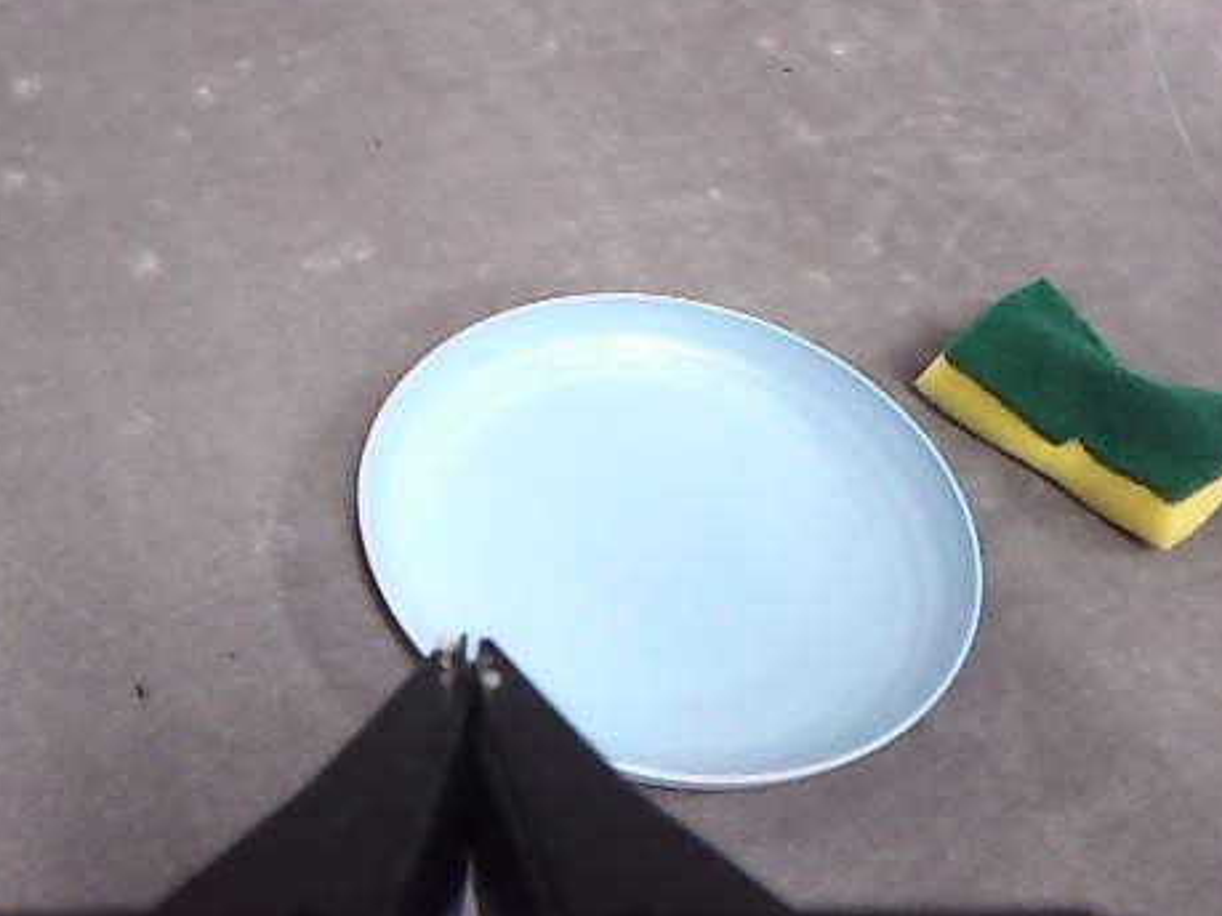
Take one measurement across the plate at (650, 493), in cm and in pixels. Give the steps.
Real span ~ 20.2 cm
Opposite edges: (411, 374), (944, 692)
Span in the image = sqrt((944 - 411)**2 + (692 - 374)**2) = 621 px
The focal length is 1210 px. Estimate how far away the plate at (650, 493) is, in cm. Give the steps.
Depth = focal length * real span / span in the image = 1210 * 20.2 / 621 = 39.4 cm
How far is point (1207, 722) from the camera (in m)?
0.385
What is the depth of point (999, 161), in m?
0.593
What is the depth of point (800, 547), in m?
0.413
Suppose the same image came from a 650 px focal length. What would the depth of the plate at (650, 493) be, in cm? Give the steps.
Depth = focal length * real span / span in the image = 650 * 20.2 / 621 = 21.1 cm
